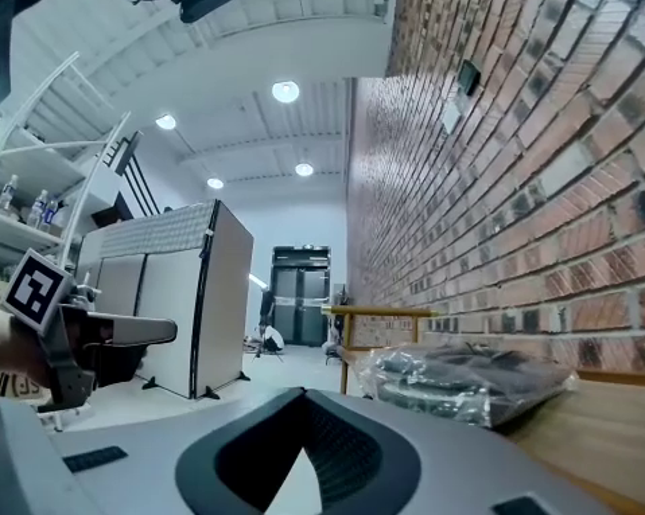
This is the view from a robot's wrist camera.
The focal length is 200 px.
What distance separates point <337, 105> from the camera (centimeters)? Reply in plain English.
Seen from the camera, point <337, 105> lies at a depth of 462.6 centimeters.
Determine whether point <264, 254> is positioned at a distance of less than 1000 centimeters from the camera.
yes
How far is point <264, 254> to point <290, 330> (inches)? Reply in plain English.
Measured in 3D, the distance from point <264, 254> to point <290, 330> is 97.9 inches.
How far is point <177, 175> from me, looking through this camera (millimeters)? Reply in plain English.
The z-distance from the camera to point <177, 175> is 5398 millimeters.
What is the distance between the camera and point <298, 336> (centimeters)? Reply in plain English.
Relative to the camera, point <298, 336> sits at a depth of 559.1 centimeters.
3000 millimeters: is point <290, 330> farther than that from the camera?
yes
